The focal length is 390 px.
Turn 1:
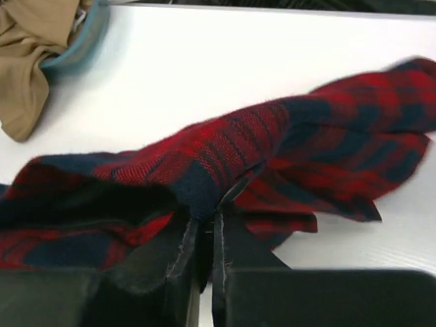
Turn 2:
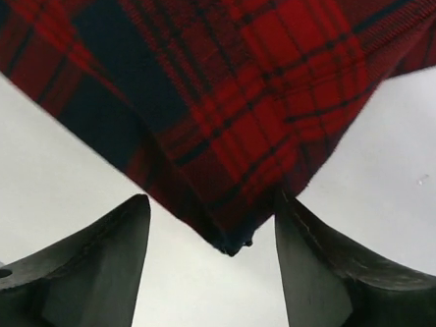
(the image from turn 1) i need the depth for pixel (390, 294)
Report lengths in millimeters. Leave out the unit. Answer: 32
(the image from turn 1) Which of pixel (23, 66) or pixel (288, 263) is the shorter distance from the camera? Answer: pixel (288, 263)
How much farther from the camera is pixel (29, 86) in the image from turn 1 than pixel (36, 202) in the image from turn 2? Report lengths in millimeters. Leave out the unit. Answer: 424
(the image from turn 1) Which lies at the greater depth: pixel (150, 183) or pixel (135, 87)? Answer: pixel (135, 87)
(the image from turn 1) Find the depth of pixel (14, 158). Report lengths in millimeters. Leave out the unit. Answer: 731
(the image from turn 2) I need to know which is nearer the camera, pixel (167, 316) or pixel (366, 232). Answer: pixel (366, 232)
